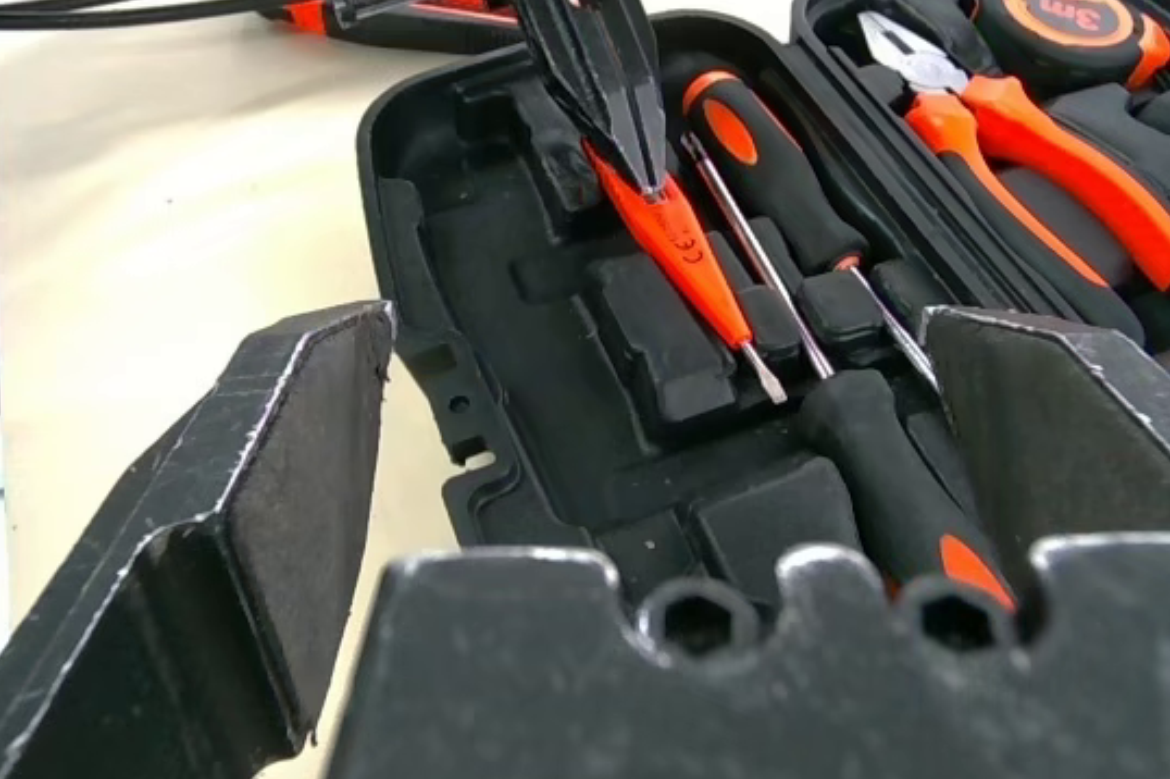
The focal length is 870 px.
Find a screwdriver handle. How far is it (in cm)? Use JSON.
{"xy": [914, 532], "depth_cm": 18.4}
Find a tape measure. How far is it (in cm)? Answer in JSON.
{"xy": [1055, 27], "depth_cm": 28.7}
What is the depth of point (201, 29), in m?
0.335
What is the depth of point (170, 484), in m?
0.061
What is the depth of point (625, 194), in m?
0.244
